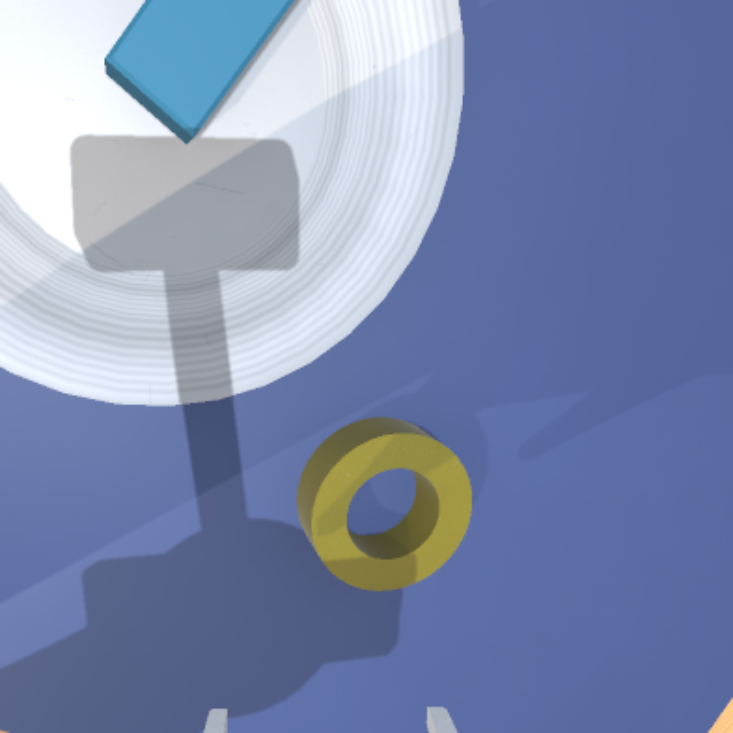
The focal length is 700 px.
Operator: Am I supposed to move up or down in my camera frame to point at the plate at pixel (116, 204)?
(A) up (B) down
Robot: A
Operator: how far in front of the tool tip is the plate at pixel (116, 204), along the approach
(A) 6.6 centimetres (B) 4.1 centimetres
Robot: A
Operator: I need to line up with the roll of tape at pixel (409, 538). How far sideways?
(A) left by 3.3 centimetres (B) right by 3.3 centimetres
Robot: B
Operator: what's the side-to-side gap from the fingers to the plate at pixel (116, 204)
(A) left by 5.7 centimetres (B) right by 5.7 centimetres
Robot: A
Operator: Find the left/right offset of the block at pixel (189, 55) relative to the tips of the gripper.
(A) left by 3.3 centimetres (B) right by 3.3 centimetres
Robot: A
Operator: What's the straight-line gap from fingertip to the spot at pixel (28, 713)?
(A) 5.7 centimetres (B) 12.5 centimetres
Robot: B
